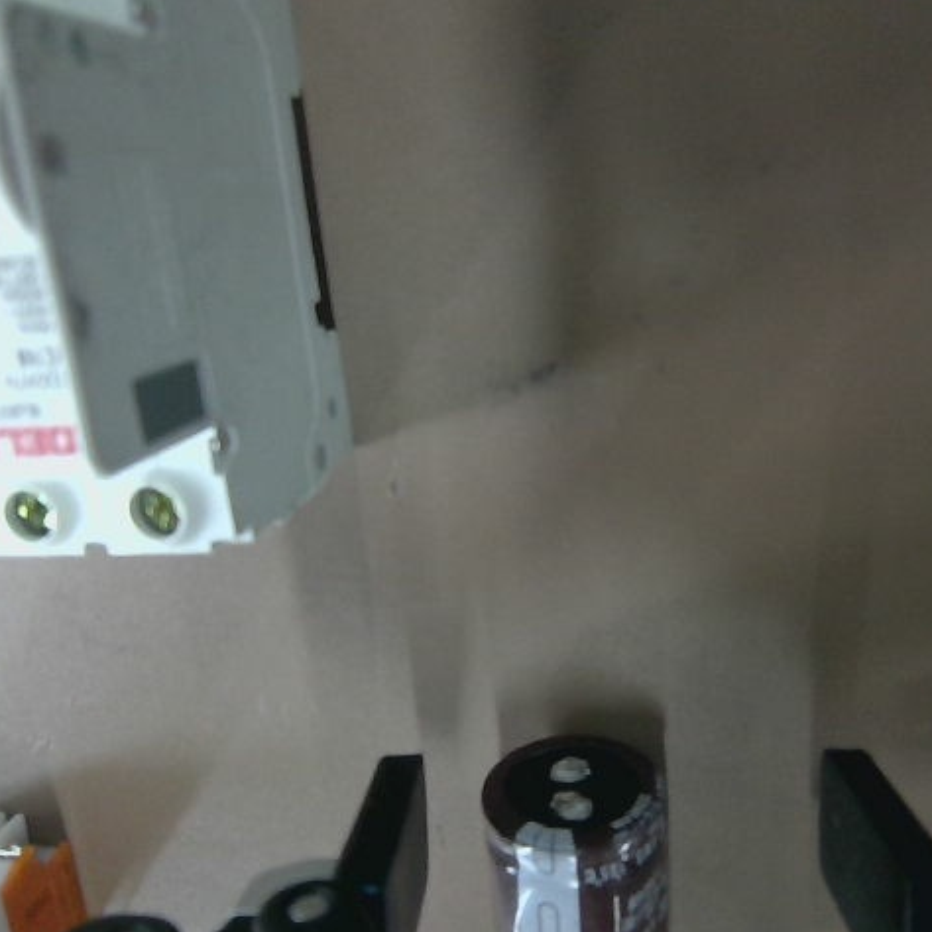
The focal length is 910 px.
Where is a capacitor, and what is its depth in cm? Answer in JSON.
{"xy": [577, 846], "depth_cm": 13.9}
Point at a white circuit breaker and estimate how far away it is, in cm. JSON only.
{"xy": [132, 270], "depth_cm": 9.5}
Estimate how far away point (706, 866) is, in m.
0.17
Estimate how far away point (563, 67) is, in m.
0.13
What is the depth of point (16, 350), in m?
0.09
